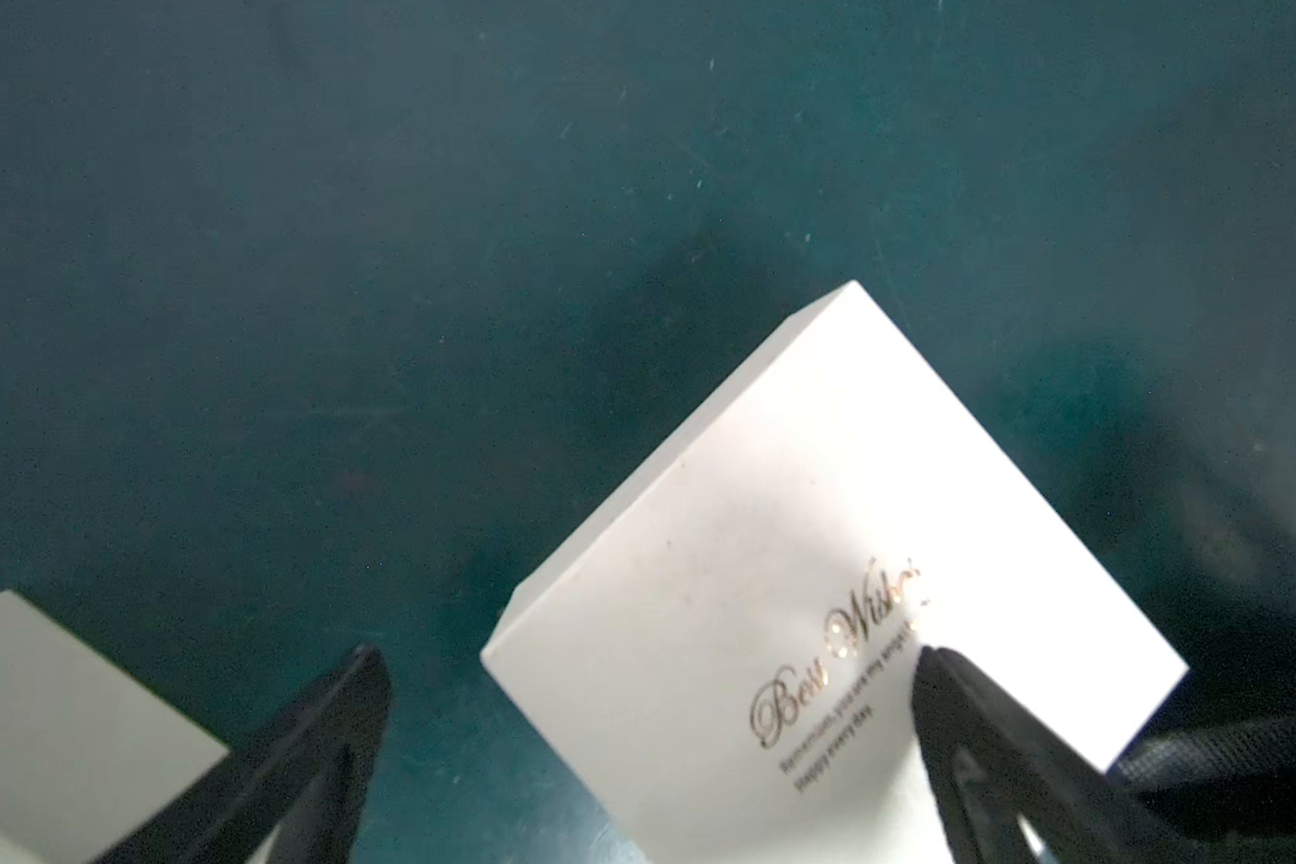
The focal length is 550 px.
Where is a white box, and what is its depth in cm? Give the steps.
Pixel: (832, 498)
Endpoints: (618, 825), (1023, 477)
Apparent size = √((1023 - 618)² + (825 - 477)²) = 534 px
Real size ≈ 8.8 cm
Depth = focal length · real size / apparent size = 550 · 8.8 / 534 = 9.1 cm
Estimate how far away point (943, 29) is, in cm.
14.1
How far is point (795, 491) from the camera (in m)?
0.093
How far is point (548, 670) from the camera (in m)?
0.089
